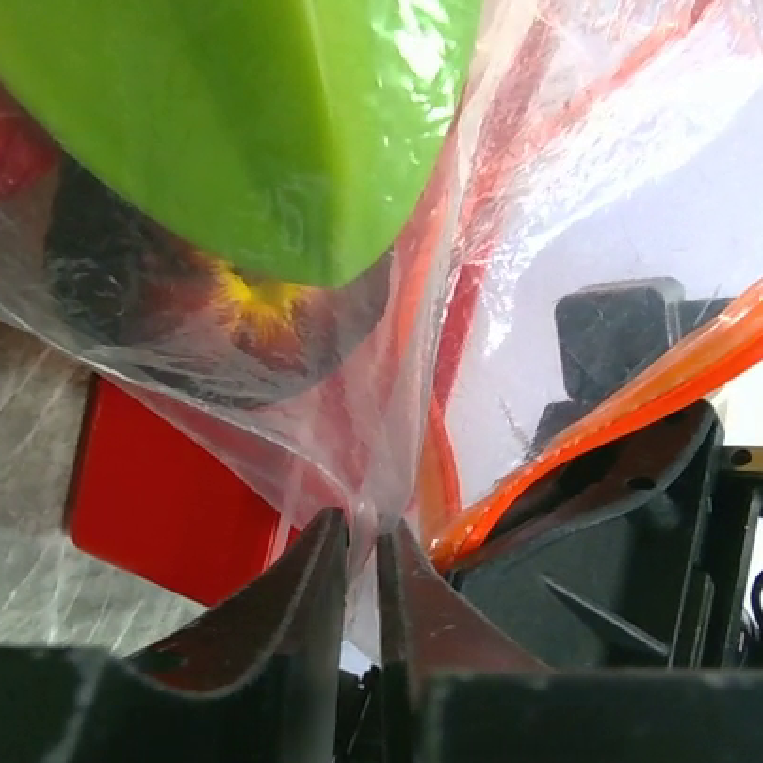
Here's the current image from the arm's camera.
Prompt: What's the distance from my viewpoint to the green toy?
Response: I'd say 0.086 m.

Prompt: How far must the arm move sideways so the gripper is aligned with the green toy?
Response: Looks like 0.008 m left.

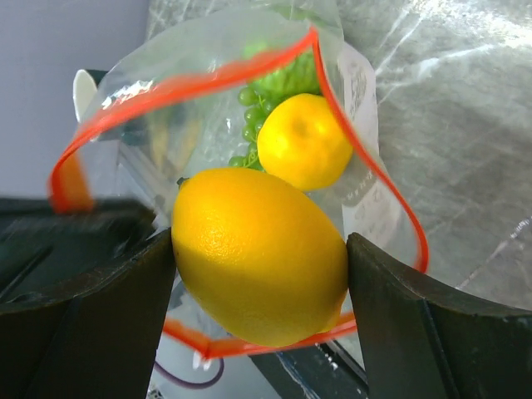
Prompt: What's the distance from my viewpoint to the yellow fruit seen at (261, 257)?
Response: I'd say 0.114 m.

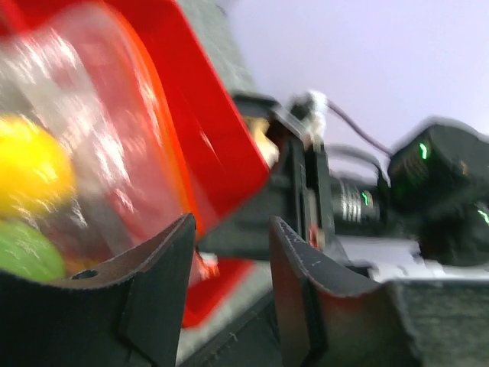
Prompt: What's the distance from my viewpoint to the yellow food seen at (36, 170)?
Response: I'd say 0.222 m.

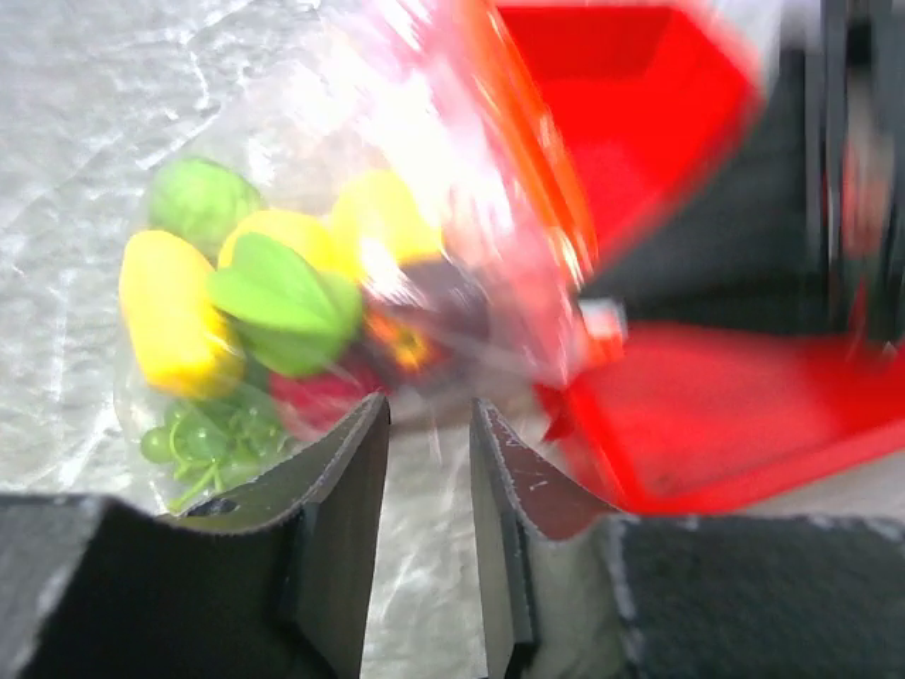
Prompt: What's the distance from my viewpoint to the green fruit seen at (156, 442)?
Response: I'd say 0.300 m.

